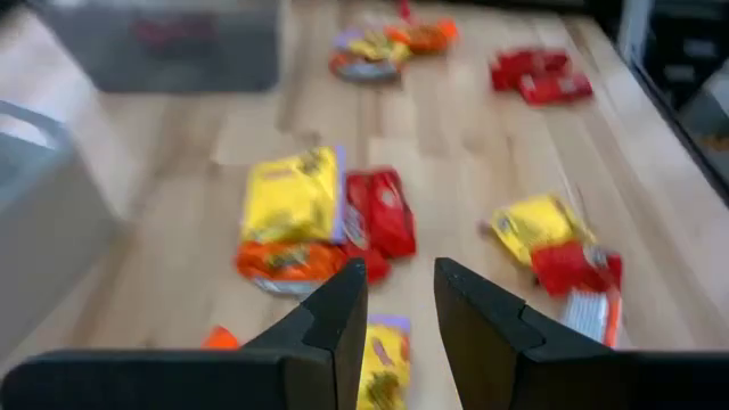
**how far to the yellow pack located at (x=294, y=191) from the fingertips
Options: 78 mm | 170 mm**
170 mm

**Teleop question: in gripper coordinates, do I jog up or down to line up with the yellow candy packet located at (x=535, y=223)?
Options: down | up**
down

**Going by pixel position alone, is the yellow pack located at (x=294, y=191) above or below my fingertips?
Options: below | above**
above

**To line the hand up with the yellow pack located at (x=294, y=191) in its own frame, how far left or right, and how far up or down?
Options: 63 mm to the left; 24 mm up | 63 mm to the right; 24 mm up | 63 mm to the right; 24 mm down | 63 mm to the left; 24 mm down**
63 mm to the left; 24 mm down

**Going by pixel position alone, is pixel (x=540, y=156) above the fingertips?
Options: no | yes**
yes

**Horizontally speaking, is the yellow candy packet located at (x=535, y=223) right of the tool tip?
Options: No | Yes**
Yes

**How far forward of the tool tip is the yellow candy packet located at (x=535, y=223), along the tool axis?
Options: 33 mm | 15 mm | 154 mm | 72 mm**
154 mm

